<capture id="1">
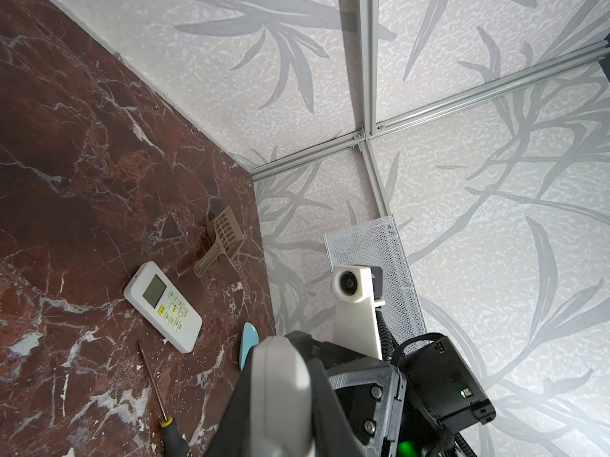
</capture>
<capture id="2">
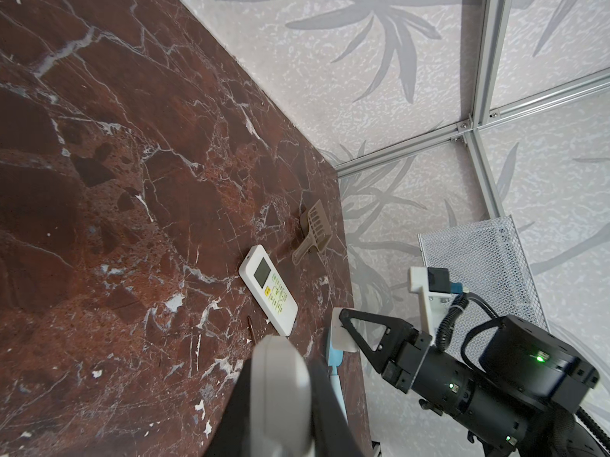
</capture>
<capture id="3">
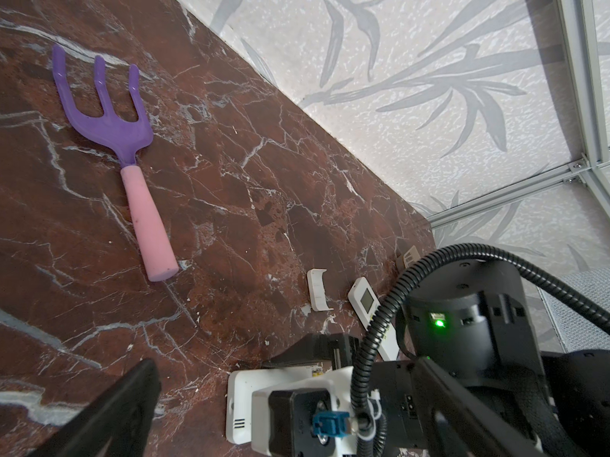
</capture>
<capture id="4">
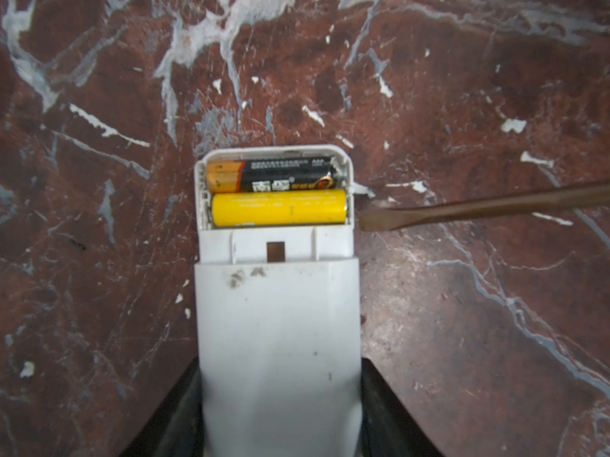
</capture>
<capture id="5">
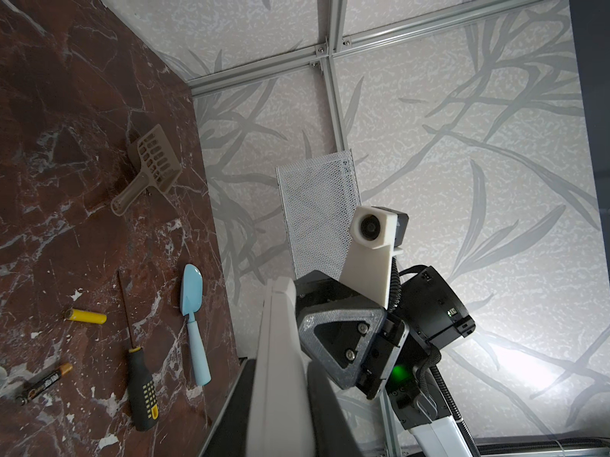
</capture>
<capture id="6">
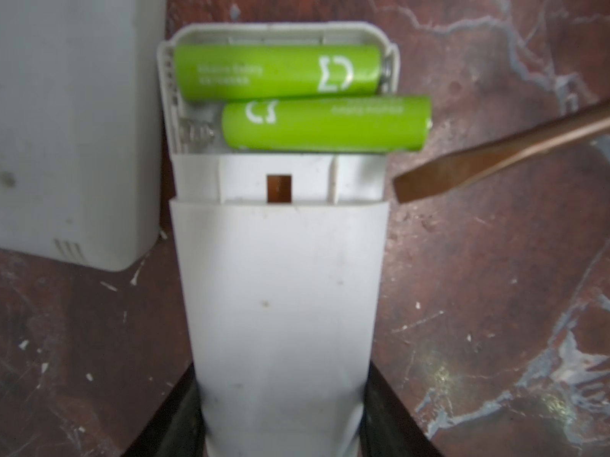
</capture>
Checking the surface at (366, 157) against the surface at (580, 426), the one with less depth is the surface at (366, 157).
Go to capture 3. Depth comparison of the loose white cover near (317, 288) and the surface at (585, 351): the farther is the loose white cover near (317, 288).
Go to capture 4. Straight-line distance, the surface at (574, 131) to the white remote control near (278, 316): 12.6 centimeters.
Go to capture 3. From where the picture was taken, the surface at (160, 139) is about 27.4 centimeters away.
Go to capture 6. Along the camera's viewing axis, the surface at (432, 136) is 7.2 centimeters out.
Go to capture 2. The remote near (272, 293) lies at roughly 36.6 centimeters from the camera.
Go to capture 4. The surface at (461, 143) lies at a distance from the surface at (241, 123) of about 8.2 centimeters.
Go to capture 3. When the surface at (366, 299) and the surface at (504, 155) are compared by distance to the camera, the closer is the surface at (366, 299).
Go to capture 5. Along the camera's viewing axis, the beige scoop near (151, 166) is 40.8 centimeters out.
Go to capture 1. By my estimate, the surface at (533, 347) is 63.1 centimeters from the camera.
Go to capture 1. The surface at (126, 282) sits 30.3 centimeters from the camera.
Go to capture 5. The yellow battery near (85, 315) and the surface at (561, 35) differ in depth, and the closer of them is the yellow battery near (85, 315).
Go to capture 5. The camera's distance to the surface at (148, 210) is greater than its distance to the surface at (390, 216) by 18.4 centimeters.
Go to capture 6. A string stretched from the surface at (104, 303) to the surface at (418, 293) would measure 10.7 centimeters.
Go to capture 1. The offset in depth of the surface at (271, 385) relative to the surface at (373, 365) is -12.8 centimeters.
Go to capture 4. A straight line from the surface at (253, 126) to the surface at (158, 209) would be 4.6 centimeters long.
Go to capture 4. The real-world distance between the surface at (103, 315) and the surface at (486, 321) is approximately 14.6 centimeters.
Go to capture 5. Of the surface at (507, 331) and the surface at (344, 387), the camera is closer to the surface at (344, 387).
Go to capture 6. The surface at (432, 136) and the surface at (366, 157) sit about 2.5 centimeters from each other.
